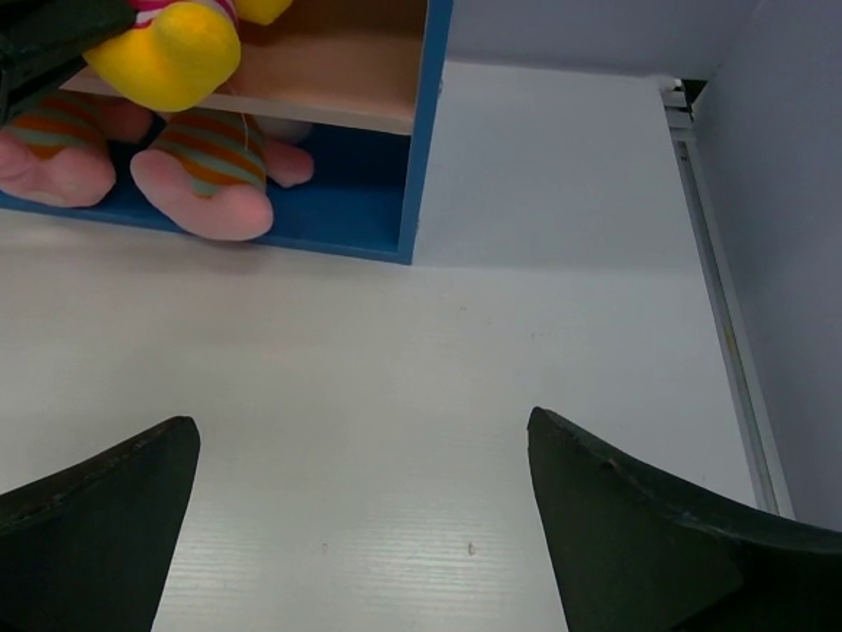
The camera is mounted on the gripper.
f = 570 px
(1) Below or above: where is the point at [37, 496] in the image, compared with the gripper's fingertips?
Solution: below
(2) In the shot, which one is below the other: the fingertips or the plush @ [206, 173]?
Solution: the fingertips
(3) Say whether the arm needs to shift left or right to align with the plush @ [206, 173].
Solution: left
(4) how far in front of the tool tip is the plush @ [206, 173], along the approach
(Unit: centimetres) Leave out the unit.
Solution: 26.2
